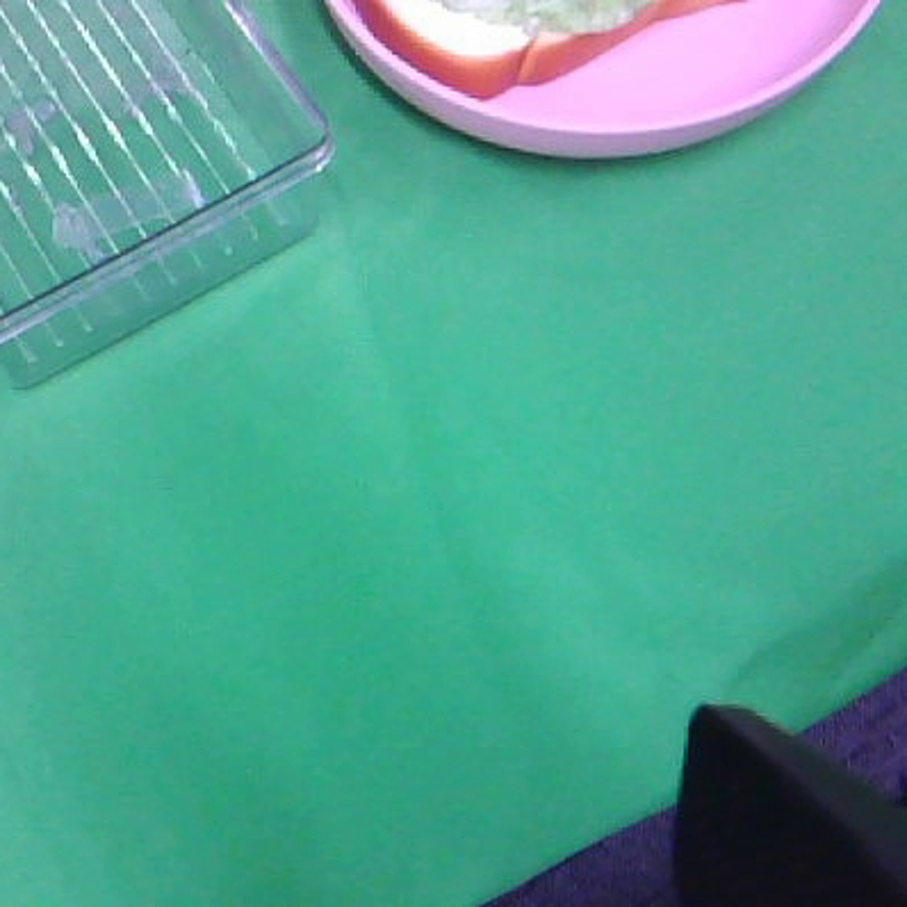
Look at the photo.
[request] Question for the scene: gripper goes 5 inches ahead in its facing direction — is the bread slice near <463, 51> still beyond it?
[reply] Yes.
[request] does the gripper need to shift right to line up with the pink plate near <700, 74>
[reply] Yes.
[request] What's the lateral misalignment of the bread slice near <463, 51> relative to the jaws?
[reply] Right by 5.6 centimetres.
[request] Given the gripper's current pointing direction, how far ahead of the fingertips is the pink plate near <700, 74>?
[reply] Approximately 33.2 centimetres.
